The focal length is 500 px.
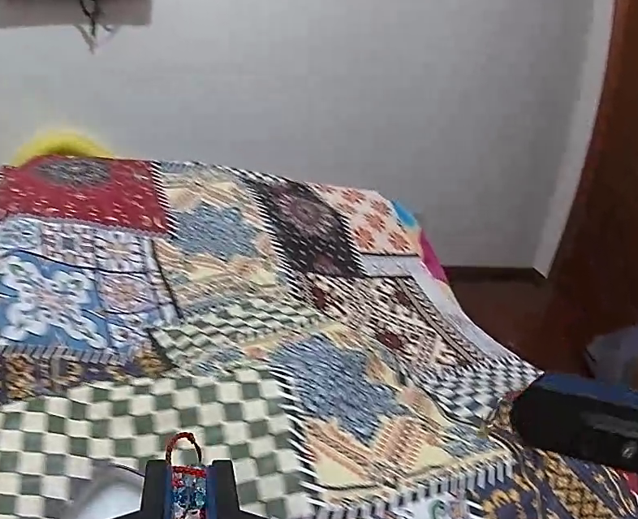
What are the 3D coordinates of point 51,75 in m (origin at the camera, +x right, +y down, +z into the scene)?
(-0.672, -0.527, 1.142)

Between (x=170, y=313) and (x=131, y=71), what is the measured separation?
97.4 cm

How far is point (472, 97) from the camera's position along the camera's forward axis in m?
1.760

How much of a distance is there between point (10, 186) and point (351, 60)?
119.3cm

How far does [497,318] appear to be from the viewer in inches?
79.18

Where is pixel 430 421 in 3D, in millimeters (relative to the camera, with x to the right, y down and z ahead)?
(95, 126, 387)

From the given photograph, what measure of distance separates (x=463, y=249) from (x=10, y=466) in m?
2.065

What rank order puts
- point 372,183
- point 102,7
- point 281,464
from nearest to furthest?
1. point 281,464
2. point 102,7
3. point 372,183

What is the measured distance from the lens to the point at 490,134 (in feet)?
6.156

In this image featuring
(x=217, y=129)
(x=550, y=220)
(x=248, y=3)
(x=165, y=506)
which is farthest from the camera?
(x=550, y=220)

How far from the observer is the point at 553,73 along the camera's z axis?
1874mm

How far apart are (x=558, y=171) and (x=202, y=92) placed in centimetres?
165.5

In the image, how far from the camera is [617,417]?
0.355 feet

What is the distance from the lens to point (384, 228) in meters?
0.847

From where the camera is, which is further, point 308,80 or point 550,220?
point 550,220

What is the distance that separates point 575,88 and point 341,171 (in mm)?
1259

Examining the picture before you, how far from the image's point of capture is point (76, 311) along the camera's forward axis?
1.571 feet

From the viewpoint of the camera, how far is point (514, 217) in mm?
2153

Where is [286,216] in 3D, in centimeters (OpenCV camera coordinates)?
(-4.7, -6.5, 75.4)

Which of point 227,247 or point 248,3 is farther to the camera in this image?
point 248,3

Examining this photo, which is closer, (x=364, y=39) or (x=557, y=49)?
(x=364, y=39)

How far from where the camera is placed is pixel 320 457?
0.977ft

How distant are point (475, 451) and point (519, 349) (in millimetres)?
1696
